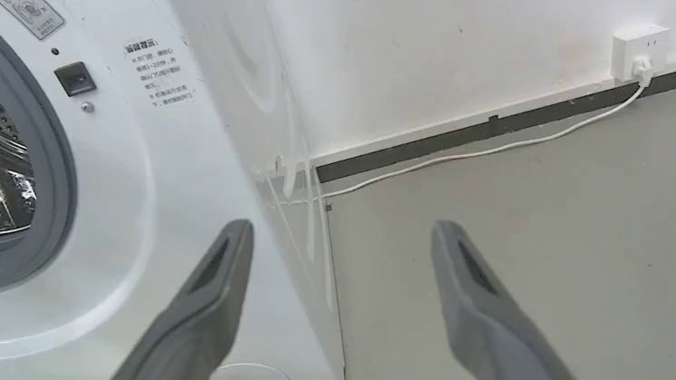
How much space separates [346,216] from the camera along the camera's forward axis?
954 millimetres

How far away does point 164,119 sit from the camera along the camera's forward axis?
1.150ft

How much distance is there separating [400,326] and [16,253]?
507 millimetres

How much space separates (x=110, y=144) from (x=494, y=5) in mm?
777

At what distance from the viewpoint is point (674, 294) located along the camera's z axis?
606 millimetres

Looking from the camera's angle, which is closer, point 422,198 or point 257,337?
point 257,337

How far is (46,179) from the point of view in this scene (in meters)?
0.39

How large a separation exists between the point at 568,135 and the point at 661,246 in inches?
14.04

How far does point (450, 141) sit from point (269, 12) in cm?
45.6

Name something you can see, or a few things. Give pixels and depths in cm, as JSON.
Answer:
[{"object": "wall socket", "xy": [637, 42], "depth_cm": 91.6}]

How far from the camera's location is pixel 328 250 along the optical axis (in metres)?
0.84

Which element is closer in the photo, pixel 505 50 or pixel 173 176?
pixel 173 176

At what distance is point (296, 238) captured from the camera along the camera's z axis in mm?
522

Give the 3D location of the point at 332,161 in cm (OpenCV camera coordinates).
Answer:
(-1.2, -6.5, 103.5)

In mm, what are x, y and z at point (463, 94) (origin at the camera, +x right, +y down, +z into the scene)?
(265, -201, 979)

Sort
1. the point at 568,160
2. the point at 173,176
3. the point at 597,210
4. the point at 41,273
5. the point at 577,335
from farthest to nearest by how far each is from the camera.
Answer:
1. the point at 568,160
2. the point at 597,210
3. the point at 577,335
4. the point at 41,273
5. the point at 173,176

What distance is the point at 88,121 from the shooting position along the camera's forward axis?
36.9cm

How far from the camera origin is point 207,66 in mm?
345
